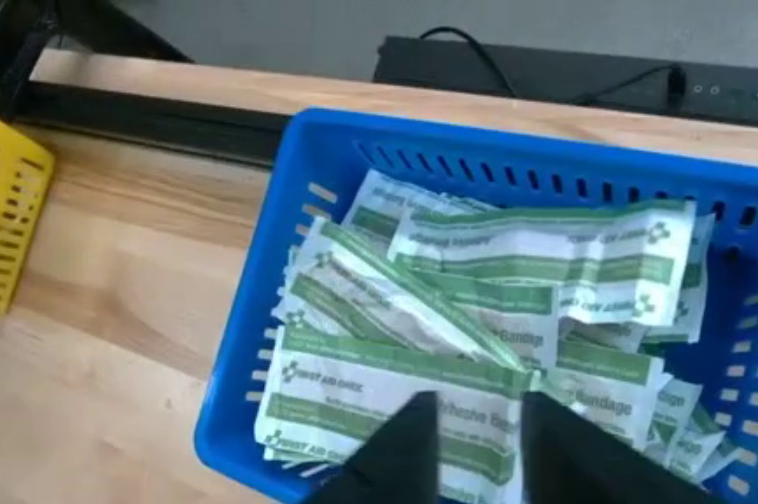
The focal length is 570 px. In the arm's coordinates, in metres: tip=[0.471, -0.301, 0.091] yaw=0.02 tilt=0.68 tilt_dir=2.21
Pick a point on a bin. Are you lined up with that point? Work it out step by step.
Bin: at (564, 184)
Going straight down, the gripper lands at: (576, 415)
Offset right in the image ≈ 0.008 m (as if seen from straight overhead; perspective puts the point's pixel left of the landing spot)
Offset up in the image ≈ 0.062 m
Image right, in the arm's axes = (cos(yaw), sin(yaw)) = (cos(0.02), sin(0.02)) = (1.000, 0.020)
Image up, in the arm's axes = (-sin(yaw), cos(yaw)) = (-0.020, 1.000)
Move = offset right × image right + offset up × image up = 0.008 × (1.000, 0.020) + 0.062 × (-0.020, 1.000) = (0.007, 0.062) m
Goal = tip + move = (0.471, -0.301) + (0.007, 0.062) = (0.478, -0.239) m
Length of the move = √(0.007² + 0.062²) = 0.062 m
Lined up (within 0.02 m)? 0.062 ≥ 0.02, so no
